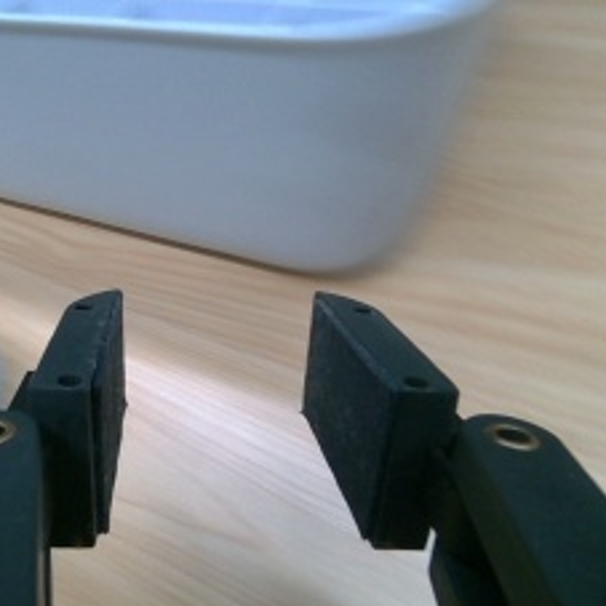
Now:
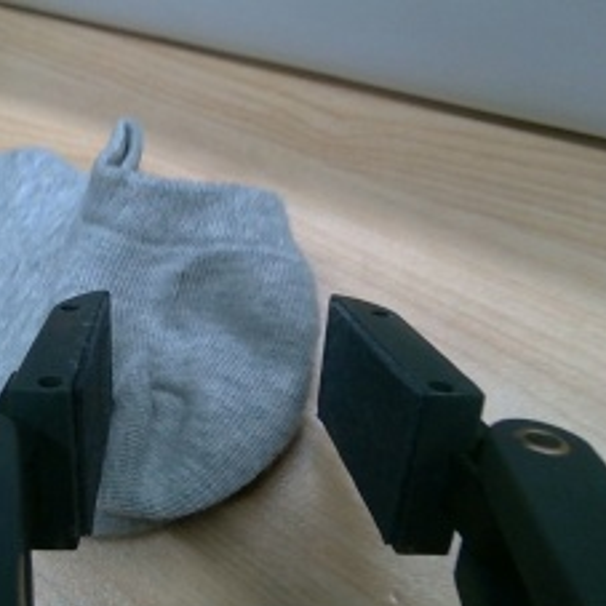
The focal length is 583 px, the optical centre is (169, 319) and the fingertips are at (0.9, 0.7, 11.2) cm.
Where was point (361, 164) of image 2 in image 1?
[82, 283]
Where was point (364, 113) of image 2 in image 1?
[93, 243]
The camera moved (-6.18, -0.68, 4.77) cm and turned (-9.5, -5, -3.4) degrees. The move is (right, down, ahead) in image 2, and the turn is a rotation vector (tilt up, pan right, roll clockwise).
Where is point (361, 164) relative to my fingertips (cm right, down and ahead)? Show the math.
In image 1: (82, 283)
Lens distortion: small
With the camera's turn undone = (82, 283) rotated by (9.5, 5, 3.4) degrees = (137, 181)
Shift in x = 137 − 361 = -224 px
Pixels from centre = 137 − 169 = -32 px
Depth = (focal length × move right − pixels from centre × move ahead) / shift = (583 × (-6.18) − (-32) × 4.77) / (-224) = (-3602.94 − (-152.64)) / (-224) = -3450.3 / (-224) = 15.4 cm
Right of the camera = (x − centre x) × depth / focal length = (361 − 169) × 15.4 / 583 = 5.1 cm
Down from the camera = (y − centre y) × depth / focal length = (164 − 319) × 15.4 / 583 = -4.1 cm
From the fingertips = (right, down, depth) − fingertips = (5.1, -4.1, 15.4) − (0.9, 0.7, 11.2) = (4.2, -4.8, 4.2) cm
Between the fingers? no
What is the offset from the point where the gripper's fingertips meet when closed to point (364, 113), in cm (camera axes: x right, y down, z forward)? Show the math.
In image 1: (93, 243)
Lens distortion: small
With the camera's turn undone = (93, 243) rotated by (9.5, 5, 3.4) degrees = (150, 139)
Shift in x = 150 − 364 = -214 px
Pixels from centre = 150 − 169 = -19 px
Depth = (focal length × move right − pixels from centre × move ahead) / shift = (583 × (-6.18) − (-19) × 4.77) / (-214) = (-3602.94 − (-90.63)) / (-214) = -3512.31 / (-214) = 16.4 cm
Right of the camera = (x − centre x) × depth / focal length = (364 − 169) × 16.4 / 583 = 5.5 cm
Down from the camera = (y − centre y) × depth / focal length = (113 − 319) × 16.4 / 583 = -5.8 cm
From the fingertips = (right, down, depth) − fingertips = (5.5, -5.8, 16.4) − (0.9, 0.7, 11.2) = (4.6, -6.5, 5.2) cm
Between the fingers? no
